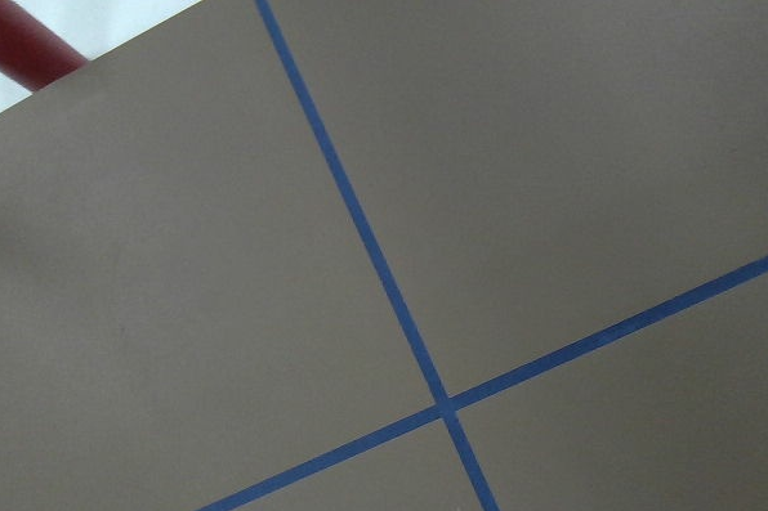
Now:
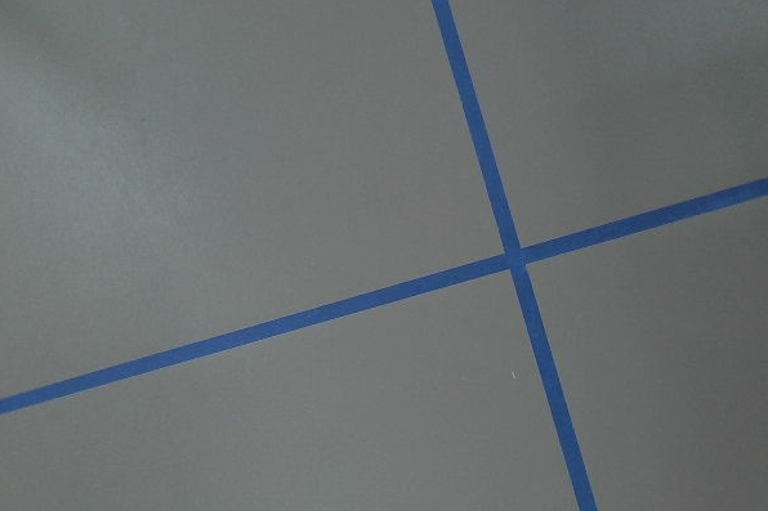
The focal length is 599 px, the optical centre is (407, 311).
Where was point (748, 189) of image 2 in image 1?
[630, 323]
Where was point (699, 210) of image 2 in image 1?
[592, 346]
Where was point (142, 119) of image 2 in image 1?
[123, 328]
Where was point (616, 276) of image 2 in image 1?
[533, 412]
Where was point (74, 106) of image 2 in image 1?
[65, 324]
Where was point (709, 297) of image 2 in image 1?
[615, 421]
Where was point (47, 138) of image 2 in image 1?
[45, 354]
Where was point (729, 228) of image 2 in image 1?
[621, 358]
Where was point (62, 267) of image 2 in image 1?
[64, 464]
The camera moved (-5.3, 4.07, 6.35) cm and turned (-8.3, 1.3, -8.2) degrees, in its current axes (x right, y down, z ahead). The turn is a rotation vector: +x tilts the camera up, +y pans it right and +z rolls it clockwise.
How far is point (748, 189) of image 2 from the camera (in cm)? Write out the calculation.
In image 1: (630, 323)
Lens distortion: small
With the camera's turn undone = (630, 323) rotated by (8.3, -1.3, 8.2) degrees = (618, 267)
Shift in x = 618 − 748 = -130 px
Pixels from centre = 618 − 407 = 211 px
Depth = (focal length × move right − pixels from centre × move ahead) ÷ shift = (599 × (-5.3) − 211 × 6.35) ÷ (-130) = (-3174.7 − 1339.85) ÷ (-130) = -4514.55 ÷ (-130) = 34.7 cm
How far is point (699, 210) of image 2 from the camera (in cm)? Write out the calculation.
In image 1: (592, 346)
Lens distortion: small
With the camera's turn undone = (592, 346) rotated by (8.3, -1.3, 8.2) degrees = (576, 284)
Shift in x = 576 − 699 = -123 px
Pixels from centre = 576 − 407 = 169 px
Depth = (focal length × move right − pixels from centre × move ahead) ÷ shift = (599 × (-5.3) − 169 × 6.35) ÷ (-123) = (-3174.7 − 1073.15) ÷ (-123) = -4247.85 ÷ (-123) = 34.5 cm
